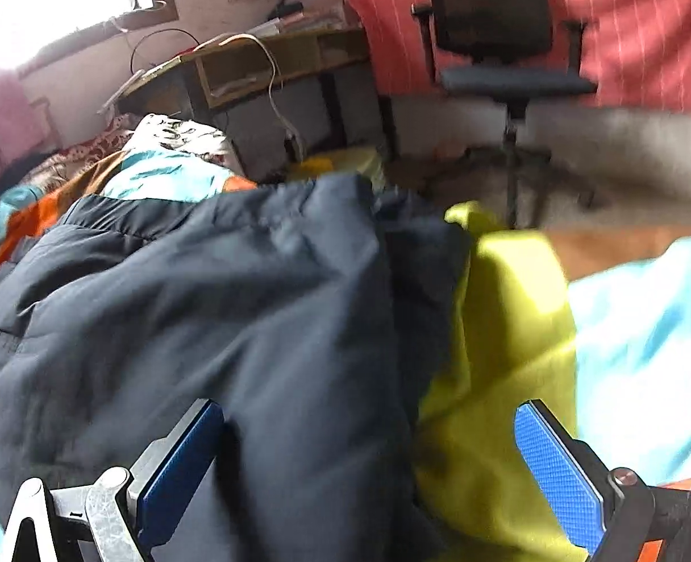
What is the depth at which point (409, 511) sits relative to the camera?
0.101 metres

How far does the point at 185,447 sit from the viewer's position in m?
0.082

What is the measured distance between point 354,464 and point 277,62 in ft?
3.416

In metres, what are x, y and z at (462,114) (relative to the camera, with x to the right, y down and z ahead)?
(0.513, -0.760, 1.393)

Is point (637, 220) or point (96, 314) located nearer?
point (96, 314)

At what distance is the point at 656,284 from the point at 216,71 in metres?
0.888

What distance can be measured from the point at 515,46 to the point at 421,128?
65.2cm

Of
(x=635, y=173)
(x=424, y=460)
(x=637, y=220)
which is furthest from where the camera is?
(x=635, y=173)

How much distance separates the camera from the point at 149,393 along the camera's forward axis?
0.398 feet

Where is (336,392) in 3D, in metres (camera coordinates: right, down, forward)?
(-0.003, 0.036, 0.110)

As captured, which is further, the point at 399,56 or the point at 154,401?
the point at 399,56

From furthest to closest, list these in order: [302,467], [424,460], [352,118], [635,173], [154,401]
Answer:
[352,118], [635,173], [424,460], [154,401], [302,467]

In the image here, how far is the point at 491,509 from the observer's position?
11.1cm

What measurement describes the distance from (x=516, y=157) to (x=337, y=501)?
1.274 m

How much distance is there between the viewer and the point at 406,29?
1.182 m

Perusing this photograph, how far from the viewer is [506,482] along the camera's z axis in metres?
0.119

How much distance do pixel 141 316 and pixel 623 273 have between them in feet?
0.915

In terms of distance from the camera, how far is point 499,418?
14.8 cm

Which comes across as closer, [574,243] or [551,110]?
[574,243]

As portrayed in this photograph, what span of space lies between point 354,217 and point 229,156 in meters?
0.483

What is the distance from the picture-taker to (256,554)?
3.02 inches

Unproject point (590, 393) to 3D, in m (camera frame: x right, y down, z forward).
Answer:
(0.128, 0.058, 0.144)

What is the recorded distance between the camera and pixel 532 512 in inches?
4.07
